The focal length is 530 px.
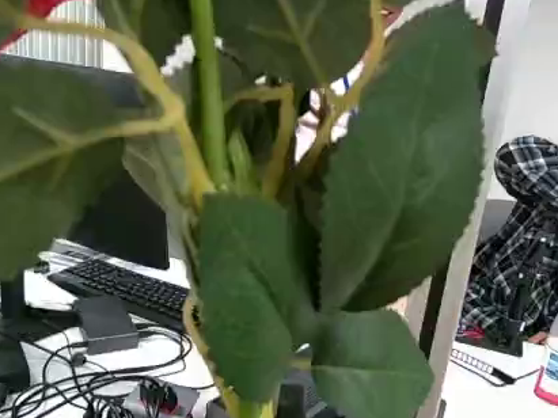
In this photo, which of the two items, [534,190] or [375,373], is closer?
[375,373]

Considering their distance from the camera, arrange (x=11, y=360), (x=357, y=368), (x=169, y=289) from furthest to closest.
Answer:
(x=169, y=289)
(x=11, y=360)
(x=357, y=368)

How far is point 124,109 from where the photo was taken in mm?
92

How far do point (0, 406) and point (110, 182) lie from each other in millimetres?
792

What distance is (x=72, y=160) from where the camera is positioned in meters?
0.083

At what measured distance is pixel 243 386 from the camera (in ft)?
0.297

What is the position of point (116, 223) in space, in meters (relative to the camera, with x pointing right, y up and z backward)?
(-0.276, -0.025, -0.907)

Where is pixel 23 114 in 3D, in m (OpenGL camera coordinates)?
(-0.038, 0.014, -0.081)

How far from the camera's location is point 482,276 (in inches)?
64.47

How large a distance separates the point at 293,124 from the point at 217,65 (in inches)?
0.68

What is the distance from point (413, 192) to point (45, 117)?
0.192 feet

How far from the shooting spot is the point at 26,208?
0.081 m

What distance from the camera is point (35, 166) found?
3.19 inches

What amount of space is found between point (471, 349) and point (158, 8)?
1055 millimetres

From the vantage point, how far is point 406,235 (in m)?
0.089

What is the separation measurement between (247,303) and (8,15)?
0.060 meters

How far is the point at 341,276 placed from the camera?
0.092 m

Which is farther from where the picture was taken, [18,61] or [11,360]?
[11,360]

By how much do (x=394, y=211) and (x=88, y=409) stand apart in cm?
71.2

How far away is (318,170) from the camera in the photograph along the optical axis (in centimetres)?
9.6

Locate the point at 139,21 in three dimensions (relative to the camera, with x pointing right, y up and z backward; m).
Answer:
(-0.022, 0.029, -0.085)

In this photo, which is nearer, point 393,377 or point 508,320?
point 393,377

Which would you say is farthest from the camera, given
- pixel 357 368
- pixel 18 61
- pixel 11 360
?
pixel 11 360
